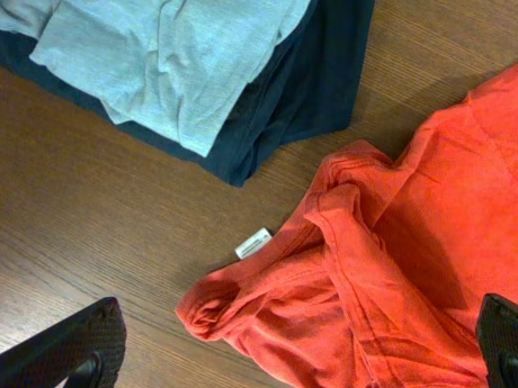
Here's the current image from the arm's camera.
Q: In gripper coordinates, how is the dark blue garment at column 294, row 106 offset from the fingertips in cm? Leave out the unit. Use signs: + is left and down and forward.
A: [+0.8, -0.3, +21.3]
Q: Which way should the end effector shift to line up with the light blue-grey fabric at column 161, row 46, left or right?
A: left
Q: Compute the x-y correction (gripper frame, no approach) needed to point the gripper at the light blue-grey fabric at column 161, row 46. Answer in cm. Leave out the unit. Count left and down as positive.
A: [+9.3, -5.0]
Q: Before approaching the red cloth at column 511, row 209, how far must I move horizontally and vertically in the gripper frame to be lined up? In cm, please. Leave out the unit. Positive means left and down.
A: [-17.2, +7.8]
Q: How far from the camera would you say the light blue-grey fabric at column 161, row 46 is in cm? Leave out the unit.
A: 23.7
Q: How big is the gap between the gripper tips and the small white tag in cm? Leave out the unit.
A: 22.3
